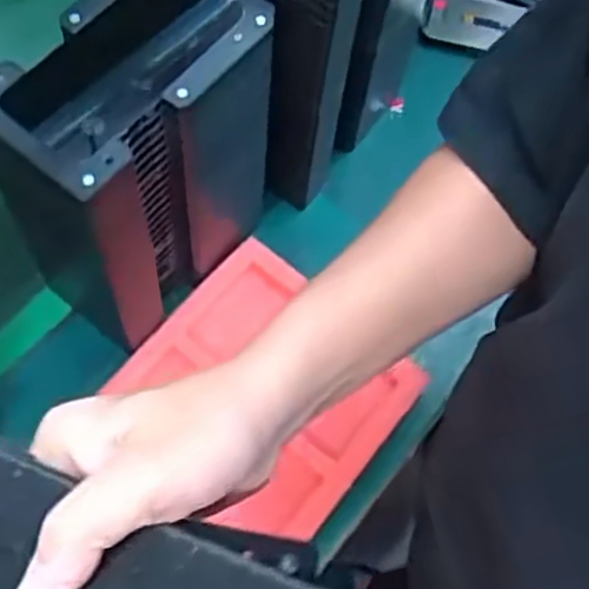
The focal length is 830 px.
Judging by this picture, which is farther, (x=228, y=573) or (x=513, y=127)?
(x=513, y=127)

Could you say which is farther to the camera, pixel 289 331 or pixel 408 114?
pixel 408 114

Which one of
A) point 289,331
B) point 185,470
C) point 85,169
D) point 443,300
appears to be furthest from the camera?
point 85,169

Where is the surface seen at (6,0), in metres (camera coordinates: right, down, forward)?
(-0.335, -0.340, 0.921)

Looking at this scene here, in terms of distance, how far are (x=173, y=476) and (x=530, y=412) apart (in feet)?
0.72

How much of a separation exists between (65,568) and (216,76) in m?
0.33

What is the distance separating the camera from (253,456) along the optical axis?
1.116 feet

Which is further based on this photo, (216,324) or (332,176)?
(332,176)

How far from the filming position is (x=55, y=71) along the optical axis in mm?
540

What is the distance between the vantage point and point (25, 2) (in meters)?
0.93

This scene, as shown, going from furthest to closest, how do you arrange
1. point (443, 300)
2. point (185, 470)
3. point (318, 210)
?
point (318, 210)
point (443, 300)
point (185, 470)

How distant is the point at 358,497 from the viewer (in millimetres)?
693

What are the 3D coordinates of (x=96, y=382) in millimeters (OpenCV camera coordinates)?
(-176, 76, 749)

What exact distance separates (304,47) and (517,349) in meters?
0.28

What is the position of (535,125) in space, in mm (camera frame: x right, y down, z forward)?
(124, -87, 415)

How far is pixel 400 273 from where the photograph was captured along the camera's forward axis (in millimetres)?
391

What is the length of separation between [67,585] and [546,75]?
31.1 centimetres

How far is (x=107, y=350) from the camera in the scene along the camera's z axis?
2.458ft

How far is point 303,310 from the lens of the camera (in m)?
0.38

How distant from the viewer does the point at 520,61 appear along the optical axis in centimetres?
42.6

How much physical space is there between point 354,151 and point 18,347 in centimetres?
37.9

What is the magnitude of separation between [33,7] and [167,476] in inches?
31.28

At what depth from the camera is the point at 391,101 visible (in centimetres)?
86.1
